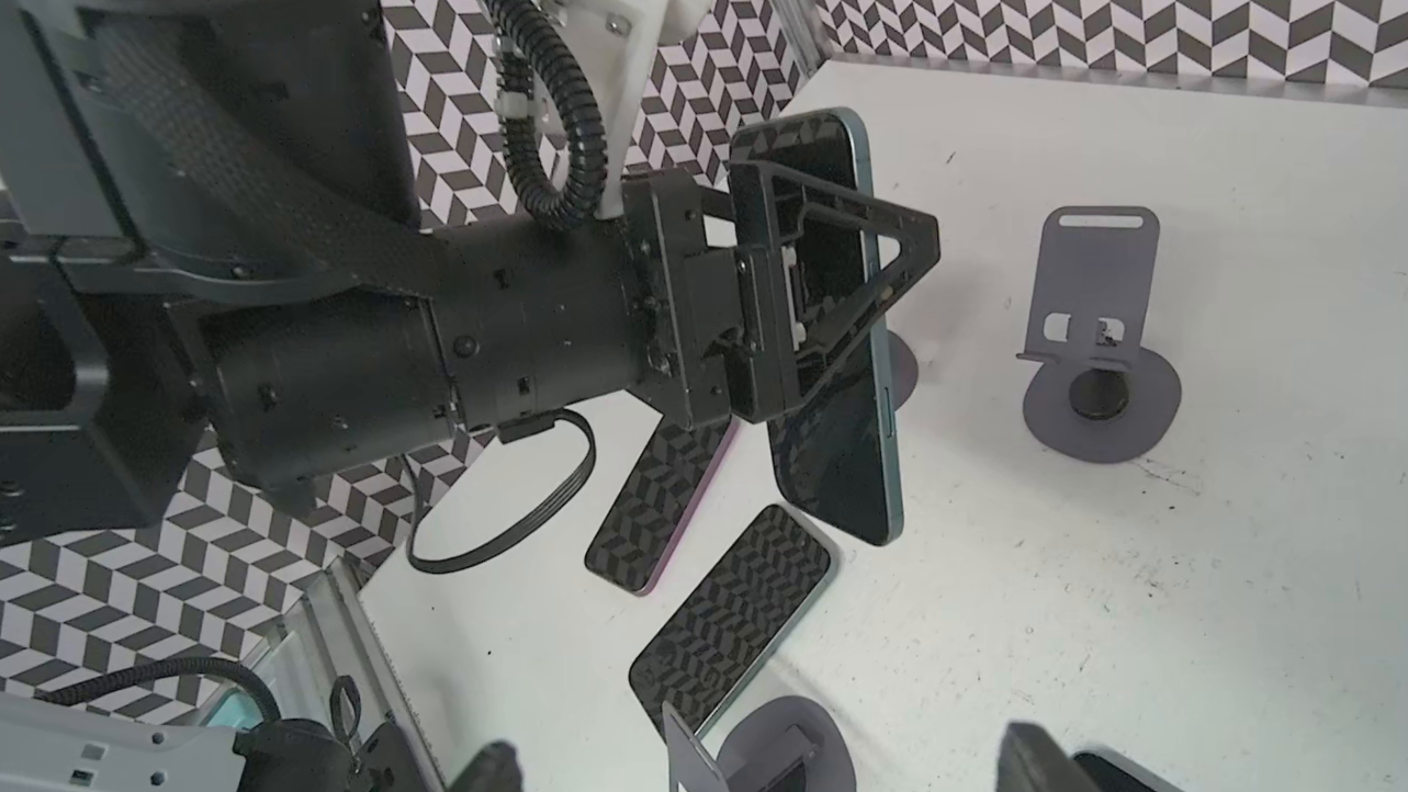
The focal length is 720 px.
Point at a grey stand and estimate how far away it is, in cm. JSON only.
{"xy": [1103, 396], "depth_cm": 44.1}
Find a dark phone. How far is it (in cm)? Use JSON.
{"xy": [642, 529], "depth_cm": 53.9}
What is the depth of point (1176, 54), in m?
0.568
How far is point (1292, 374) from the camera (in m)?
0.406
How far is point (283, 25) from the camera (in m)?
0.130
